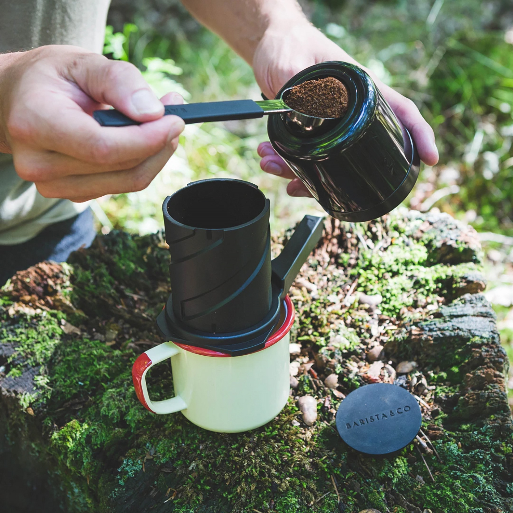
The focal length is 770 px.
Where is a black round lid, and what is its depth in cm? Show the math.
Pixel: (378, 418)
Endpoints: (336, 423), (420, 414)
Size in pixels = sqrt((420 - 336)^2 + (423 - 414)^2) = 84 px
Real size: about 5.8 cm
Depth = focal length * real size / size in pixels = 770 * 5.8 / 84 = 53.2 cm
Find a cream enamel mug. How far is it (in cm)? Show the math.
Pixel: (222, 381)
Endpoints: (136, 392), (287, 372)
Size in pixels = sqrt((287 - 136)^2 + (392 - 372)^2) = 152 px
Real size: about 10.1 cm
Depth = focal length * real size / size in pixels = 770 * 10.1 / 152 = 51.2 cm
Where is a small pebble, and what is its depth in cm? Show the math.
Pixel: (308, 409)
Endpoints: (305, 395), (311, 425)
Size in pixels = sqrt((311 - 305)^2 + (425 - 395)^2) = 31 px
Real size: about 2.2 cm
Depth = focal length * real size / size in pixels = 770 * 2.2 / 31 = 54.6 cm
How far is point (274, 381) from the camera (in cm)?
51.9
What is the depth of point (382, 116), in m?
0.50
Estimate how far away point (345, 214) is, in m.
0.54
